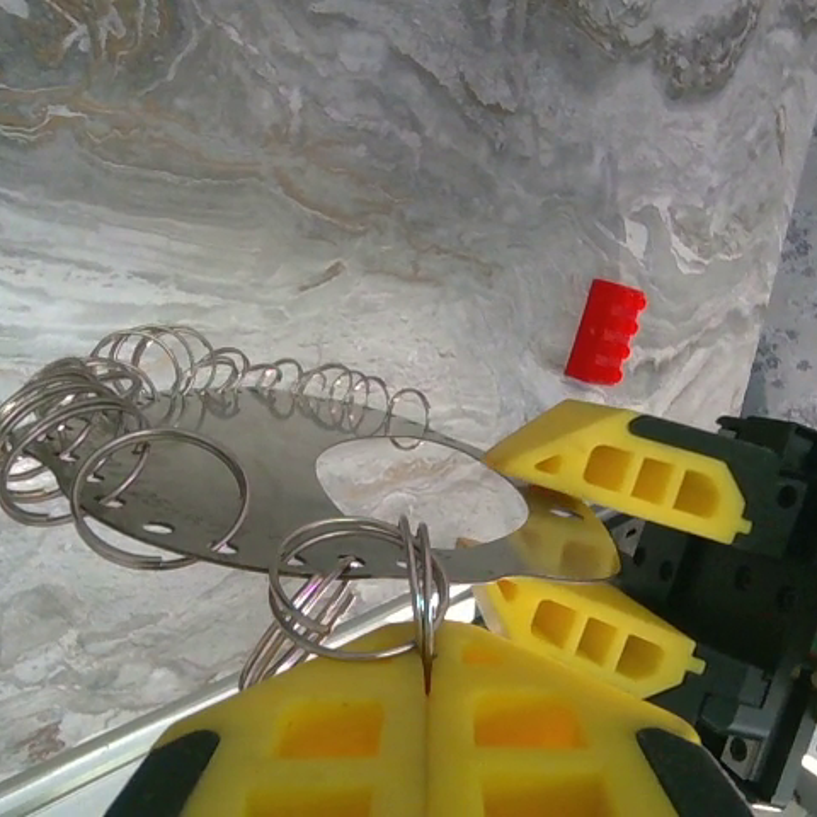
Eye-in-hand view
What width must the gripper clear to close on the red block @ x=606, y=327 (millimeters)? Roughly is fine.
33
How long would the red block @ x=606, y=327 be if I held it up to a ruler (millimeters)? Roughly is fine.
63
